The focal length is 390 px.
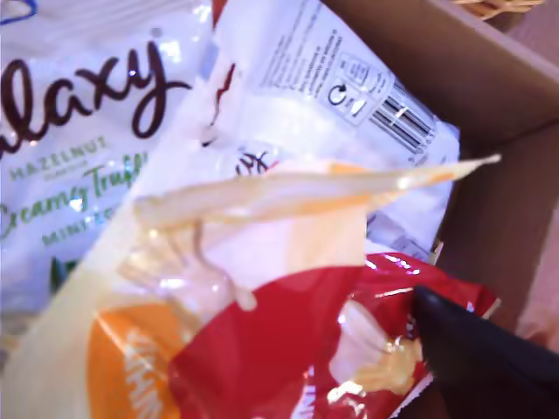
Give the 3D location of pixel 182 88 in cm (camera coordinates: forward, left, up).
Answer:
(11.3, 2.9, 3.6)

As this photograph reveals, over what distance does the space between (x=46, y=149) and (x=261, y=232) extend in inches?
2.35

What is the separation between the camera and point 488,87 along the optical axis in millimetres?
158

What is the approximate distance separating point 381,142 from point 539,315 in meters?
0.08

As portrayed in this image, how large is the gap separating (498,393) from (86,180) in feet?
0.37

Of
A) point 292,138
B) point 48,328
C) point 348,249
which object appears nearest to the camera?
point 48,328

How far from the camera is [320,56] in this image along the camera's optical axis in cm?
13.7

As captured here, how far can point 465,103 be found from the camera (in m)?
0.17

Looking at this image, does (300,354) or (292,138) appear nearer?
(300,354)

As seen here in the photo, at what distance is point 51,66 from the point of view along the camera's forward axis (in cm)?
10.0

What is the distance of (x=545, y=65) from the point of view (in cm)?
14.1

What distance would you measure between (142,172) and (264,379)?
0.207 ft

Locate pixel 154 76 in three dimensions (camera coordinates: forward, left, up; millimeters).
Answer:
(109, 36, 38)

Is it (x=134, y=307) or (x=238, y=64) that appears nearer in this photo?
(x=134, y=307)

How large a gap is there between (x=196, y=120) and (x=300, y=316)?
0.207ft

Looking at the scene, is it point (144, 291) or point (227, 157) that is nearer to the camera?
point (144, 291)

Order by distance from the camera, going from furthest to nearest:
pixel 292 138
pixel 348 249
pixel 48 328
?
pixel 292 138, pixel 348 249, pixel 48 328

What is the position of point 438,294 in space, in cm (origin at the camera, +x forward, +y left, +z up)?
(12.2, -4.7, -2.5)

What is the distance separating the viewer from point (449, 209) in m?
0.20

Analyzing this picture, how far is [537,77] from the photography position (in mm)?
143

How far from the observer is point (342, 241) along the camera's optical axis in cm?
10.1

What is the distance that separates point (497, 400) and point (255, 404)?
0.178 feet

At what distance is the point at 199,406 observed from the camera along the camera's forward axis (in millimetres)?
85
